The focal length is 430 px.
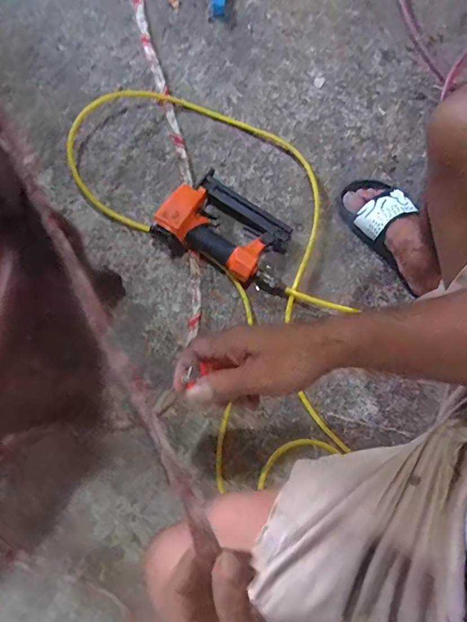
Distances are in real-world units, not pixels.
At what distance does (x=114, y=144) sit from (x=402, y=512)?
77.9 cm

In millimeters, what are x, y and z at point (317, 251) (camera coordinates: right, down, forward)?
(156, -110, 794)

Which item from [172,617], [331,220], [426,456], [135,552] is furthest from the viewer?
[331,220]

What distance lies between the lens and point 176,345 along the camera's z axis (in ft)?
2.534

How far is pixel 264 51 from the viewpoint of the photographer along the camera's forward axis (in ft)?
2.860

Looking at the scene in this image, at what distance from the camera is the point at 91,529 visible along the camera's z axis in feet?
2.375

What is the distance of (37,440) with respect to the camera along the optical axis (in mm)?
739

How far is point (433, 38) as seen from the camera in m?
0.881

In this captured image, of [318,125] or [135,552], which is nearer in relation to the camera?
[135,552]

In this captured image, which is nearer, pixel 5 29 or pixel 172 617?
pixel 172 617

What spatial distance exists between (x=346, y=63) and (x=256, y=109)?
0.681ft

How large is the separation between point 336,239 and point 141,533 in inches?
24.43

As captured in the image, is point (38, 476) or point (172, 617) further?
point (38, 476)

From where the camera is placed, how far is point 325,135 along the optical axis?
839 millimetres

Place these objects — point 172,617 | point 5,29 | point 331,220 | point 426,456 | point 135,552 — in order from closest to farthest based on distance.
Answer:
1. point 172,617
2. point 426,456
3. point 135,552
4. point 331,220
5. point 5,29

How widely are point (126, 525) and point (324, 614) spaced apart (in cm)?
42.8

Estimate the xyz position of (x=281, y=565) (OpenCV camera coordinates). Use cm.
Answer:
(4.7, 24.8, 41.9)

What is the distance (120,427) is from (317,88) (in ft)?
2.463

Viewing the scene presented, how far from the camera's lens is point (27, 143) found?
82.1 centimetres

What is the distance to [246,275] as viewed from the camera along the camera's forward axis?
0.749 meters

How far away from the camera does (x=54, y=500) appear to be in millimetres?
728

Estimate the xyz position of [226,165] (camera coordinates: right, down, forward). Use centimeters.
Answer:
(-1.4, -28.0, 82.7)

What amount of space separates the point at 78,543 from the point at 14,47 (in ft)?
3.162
